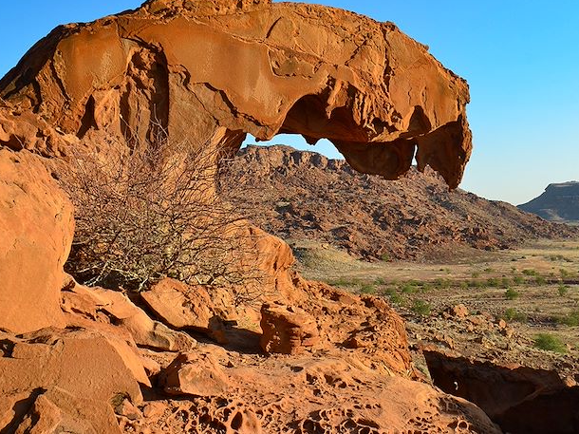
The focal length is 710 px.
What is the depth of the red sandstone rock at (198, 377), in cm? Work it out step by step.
Edge pixels: (158, 378), (228, 378)
Real size ~ 40.8 cm
Size in pixels = 228 - 158 = 70 px
Depth = focal length * real size / size in pixels = 710 * 40.8 / 70 = 413.8 cm
